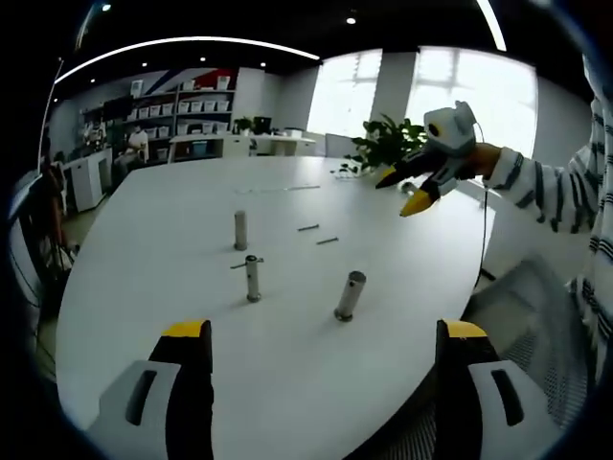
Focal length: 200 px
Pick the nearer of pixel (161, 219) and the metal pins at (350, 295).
The metal pins at (350, 295).
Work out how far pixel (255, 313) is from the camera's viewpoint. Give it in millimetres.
About 217 mm.
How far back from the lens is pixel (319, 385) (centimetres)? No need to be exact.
About 15 cm.
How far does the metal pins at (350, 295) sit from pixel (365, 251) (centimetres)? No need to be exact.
About 18 cm.
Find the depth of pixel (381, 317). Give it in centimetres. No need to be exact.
About 24 cm.
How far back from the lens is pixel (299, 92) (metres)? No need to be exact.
About 3.98 m.
